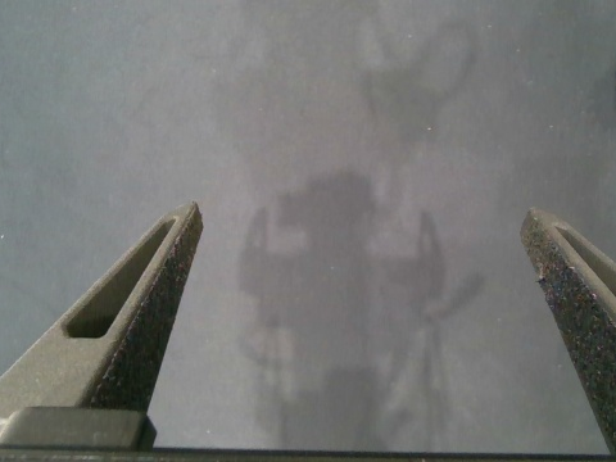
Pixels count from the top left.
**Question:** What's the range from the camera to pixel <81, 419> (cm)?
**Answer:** 6 centimetres

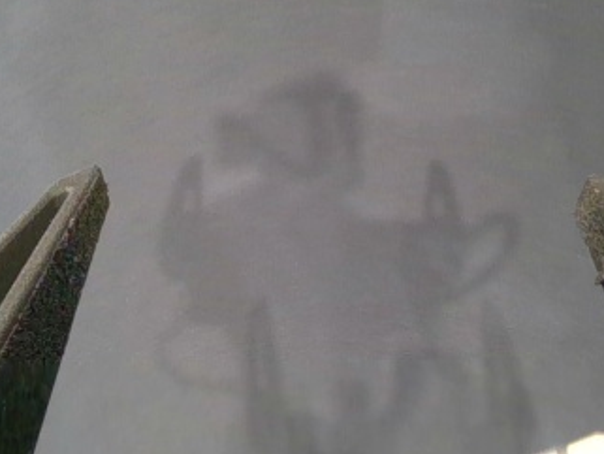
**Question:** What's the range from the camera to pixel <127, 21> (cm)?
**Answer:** 25 centimetres

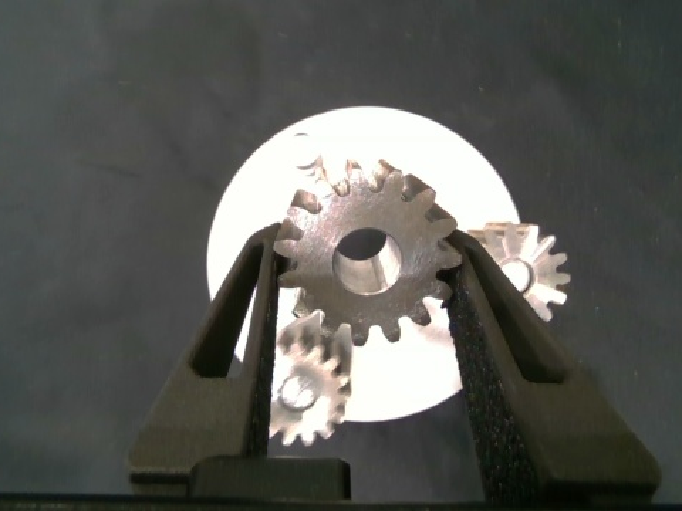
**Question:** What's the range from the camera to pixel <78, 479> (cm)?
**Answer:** 21 centimetres

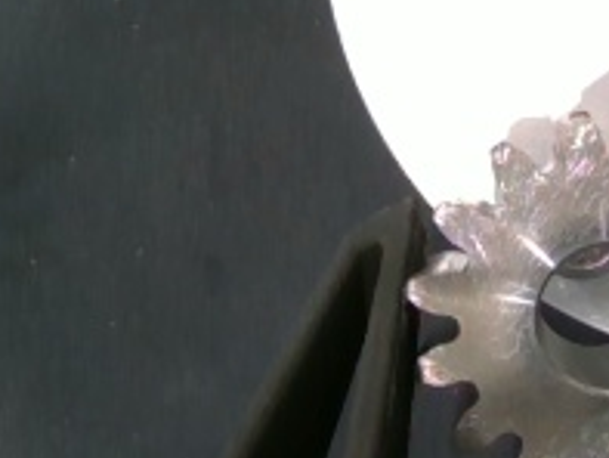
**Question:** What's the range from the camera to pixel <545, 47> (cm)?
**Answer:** 15 centimetres

